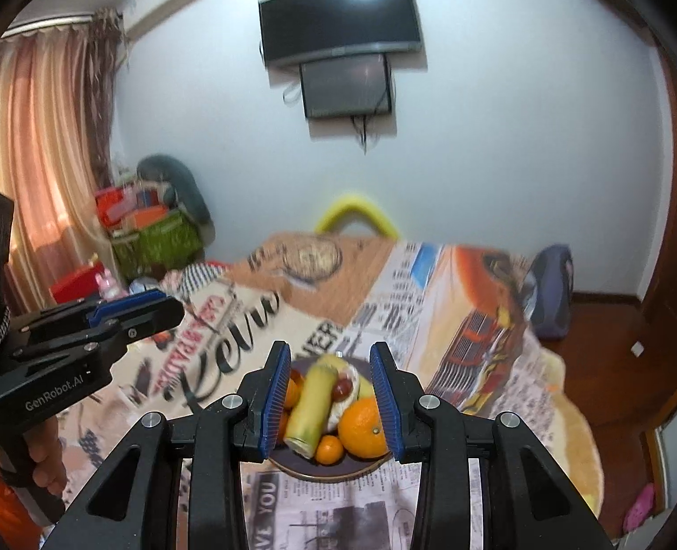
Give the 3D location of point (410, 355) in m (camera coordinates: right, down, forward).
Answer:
(0.107, 0.118, 0.384)

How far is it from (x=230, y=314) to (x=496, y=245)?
4.274ft

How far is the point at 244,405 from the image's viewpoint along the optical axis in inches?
2.83

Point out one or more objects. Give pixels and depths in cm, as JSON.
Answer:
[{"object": "dark bag", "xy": [553, 292], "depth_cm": 100.4}, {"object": "printed newspaper-pattern cloth", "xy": [447, 310], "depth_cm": 44.4}, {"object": "small tangerine", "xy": [329, 449], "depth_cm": 24.1}, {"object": "banana", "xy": [312, 409], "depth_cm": 26.3}]

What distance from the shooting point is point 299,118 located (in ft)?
3.865

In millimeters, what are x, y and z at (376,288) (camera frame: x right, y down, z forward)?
(76, 27, 539)

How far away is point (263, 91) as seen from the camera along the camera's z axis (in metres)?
1.132

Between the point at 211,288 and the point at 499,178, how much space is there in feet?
4.191

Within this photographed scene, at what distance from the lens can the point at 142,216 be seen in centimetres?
118.1

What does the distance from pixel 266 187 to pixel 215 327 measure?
3.635 ft

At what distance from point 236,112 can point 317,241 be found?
1077mm

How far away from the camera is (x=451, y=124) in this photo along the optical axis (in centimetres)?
103.5

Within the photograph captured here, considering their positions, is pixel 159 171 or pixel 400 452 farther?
pixel 159 171

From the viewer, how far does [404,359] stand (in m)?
0.380

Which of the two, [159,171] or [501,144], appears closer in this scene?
[501,144]

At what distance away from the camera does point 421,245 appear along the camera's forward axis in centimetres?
61.5

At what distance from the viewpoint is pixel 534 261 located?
115.2 centimetres

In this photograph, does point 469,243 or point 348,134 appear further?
point 469,243
